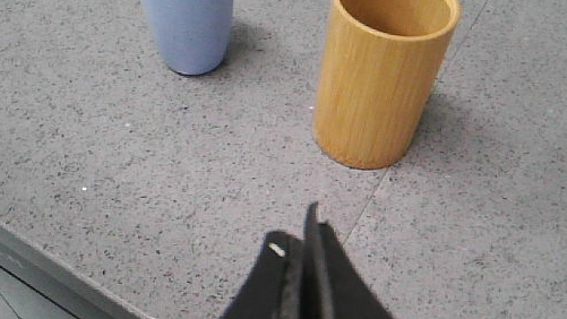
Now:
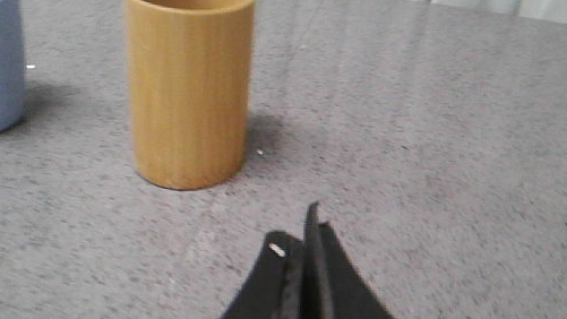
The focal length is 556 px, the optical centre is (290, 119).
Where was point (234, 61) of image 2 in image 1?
[427, 78]
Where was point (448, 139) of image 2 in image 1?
out of view
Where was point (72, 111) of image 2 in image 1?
[264, 59]
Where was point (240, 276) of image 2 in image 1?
[393, 269]
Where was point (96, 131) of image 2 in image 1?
[283, 86]
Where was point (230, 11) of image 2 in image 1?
[431, 38]
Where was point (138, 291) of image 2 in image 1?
hidden
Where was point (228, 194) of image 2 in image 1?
[391, 179]
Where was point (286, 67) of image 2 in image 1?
[468, 33]
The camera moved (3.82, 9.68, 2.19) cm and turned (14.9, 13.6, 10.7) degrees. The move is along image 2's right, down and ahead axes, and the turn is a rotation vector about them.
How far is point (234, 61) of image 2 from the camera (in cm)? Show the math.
Match in image 1: (427, 78)
Lens distortion: small
With the camera's turn undone = (427, 78) rotated by (-14.9, -13.6, -10.7) degrees = (297, 211)
Shift in y = 211 - 61 = 150 px
Pixels from centre = 211 - 119 = 92 px
Depth = (focal length * move down - pixels from centre * move ahead) / shift = (556 * 9.68 - 92 * 2.19) / 150 = (5382.08 - 201.48) / 150 = 5180.6 / 150 = 34.5 cm
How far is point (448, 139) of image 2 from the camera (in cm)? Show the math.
Match in image 1: out of view, so can't triangulate
Estimated depth ≈ 46.6 cm
